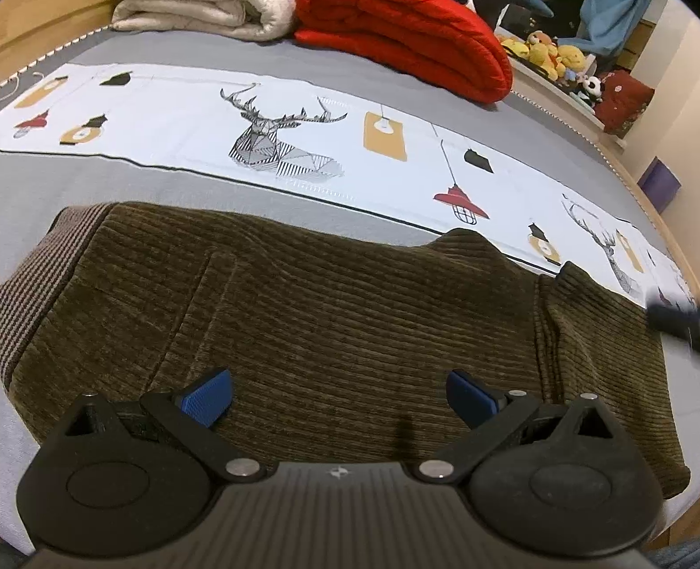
The point at [490, 381] is how far from the camera? Roughly is fine.
about 0.23 m
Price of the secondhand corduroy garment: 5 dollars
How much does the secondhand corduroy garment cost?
It costs 5 dollars.
Report the point-to-point distance between the point at [430, 113] and the bed at [130, 181]. Roughly is fine.
about 0.53 m
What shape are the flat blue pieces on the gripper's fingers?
Roughly rectangular
Can you see whether the bed at [130, 181] or the point at [291, 12] is farther from the camera?
the point at [291, 12]
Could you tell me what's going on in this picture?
A gripper is positioned over a dark brown corduroy garment laid on a bed, with rolled-up bedding and some stuffed toys in the background.
